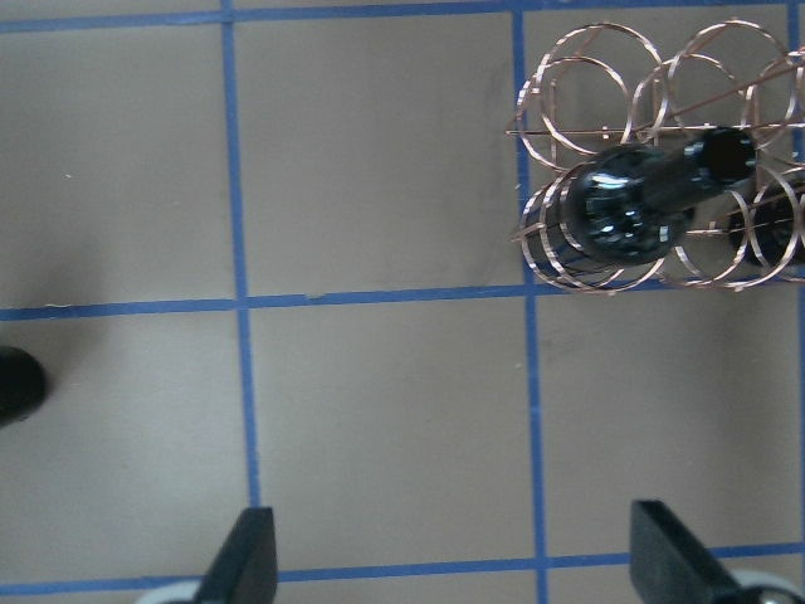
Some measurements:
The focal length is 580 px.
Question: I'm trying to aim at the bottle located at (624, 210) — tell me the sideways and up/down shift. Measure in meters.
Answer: 0.107 m right, then 0.094 m up.

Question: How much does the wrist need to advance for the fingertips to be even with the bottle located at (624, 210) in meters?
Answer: Approx. 0.166 m.

